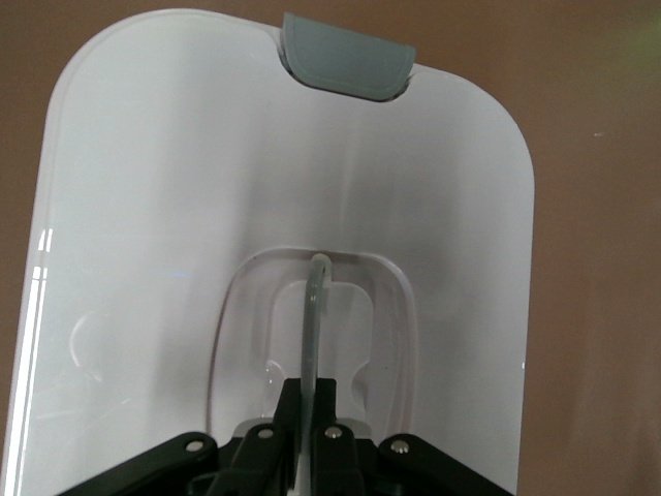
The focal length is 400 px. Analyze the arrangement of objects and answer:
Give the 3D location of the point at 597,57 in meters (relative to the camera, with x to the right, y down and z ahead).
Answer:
(0.274, -0.203, 0.412)

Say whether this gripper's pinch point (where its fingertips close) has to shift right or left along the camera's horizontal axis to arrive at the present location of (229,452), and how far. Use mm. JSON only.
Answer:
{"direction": "left", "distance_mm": 20}

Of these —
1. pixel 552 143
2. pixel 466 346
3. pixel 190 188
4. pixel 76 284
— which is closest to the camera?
pixel 76 284

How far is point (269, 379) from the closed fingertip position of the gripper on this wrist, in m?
0.035

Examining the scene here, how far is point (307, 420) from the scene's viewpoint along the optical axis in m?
0.140

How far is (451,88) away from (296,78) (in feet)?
0.250

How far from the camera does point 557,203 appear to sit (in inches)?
15.80

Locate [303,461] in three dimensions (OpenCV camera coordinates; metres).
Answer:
(-0.010, 0.071, 0.135)

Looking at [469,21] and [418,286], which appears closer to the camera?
[418,286]

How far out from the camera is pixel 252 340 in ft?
0.628

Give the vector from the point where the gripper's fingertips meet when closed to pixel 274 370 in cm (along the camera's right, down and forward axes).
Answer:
(-1.8, -0.5, 2.9)

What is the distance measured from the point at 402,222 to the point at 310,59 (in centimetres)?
8.9

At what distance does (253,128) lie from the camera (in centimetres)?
18.4

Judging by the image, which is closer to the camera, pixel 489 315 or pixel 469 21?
pixel 489 315

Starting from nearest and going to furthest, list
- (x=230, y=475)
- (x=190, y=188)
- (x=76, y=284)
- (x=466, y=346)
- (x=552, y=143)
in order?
(x=230, y=475), (x=76, y=284), (x=190, y=188), (x=466, y=346), (x=552, y=143)

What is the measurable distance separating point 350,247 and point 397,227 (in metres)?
0.026

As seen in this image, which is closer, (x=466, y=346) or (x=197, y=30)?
(x=197, y=30)

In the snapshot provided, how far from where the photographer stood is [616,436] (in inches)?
16.84

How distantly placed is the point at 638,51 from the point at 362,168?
42.6cm

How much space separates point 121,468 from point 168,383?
3.06 inches

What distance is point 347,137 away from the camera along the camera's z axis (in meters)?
0.194

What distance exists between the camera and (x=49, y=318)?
15.1 cm

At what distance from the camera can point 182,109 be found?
0.173 meters

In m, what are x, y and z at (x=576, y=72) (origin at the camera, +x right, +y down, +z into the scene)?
(0.248, -0.183, 0.405)

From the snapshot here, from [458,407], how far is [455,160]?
0.125m

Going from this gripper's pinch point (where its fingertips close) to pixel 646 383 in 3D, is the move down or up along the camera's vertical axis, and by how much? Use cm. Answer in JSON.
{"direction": "down", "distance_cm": 8.3}

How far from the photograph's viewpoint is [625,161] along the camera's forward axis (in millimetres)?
425
